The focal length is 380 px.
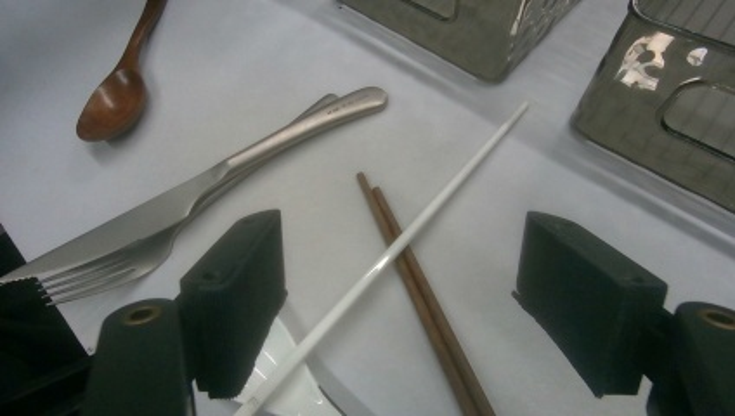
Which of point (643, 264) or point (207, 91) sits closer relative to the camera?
point (643, 264)

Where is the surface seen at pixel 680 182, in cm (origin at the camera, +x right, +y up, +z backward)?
(15.9, 1.3, -18.8)

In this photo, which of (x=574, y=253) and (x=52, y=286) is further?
(x=52, y=286)

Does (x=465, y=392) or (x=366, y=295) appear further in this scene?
(x=366, y=295)

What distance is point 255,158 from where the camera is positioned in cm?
22.0

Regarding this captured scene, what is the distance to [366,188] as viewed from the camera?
0.21m

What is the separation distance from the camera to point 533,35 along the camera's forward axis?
222 millimetres

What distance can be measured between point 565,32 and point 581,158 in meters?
0.10

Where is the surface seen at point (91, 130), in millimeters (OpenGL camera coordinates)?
(-175, 50, -237)

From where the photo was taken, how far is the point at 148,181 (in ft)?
0.78

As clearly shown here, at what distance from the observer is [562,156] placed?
208mm

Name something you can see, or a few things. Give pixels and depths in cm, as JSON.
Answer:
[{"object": "nearby knife", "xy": [215, 170], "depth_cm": 21.6}]

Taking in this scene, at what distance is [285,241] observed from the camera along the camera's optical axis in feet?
0.68

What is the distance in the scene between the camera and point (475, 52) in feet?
0.72

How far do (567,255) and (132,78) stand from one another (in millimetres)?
291

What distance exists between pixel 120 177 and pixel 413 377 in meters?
0.22

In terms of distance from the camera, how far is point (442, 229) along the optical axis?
0.20 m

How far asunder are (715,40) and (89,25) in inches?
15.95
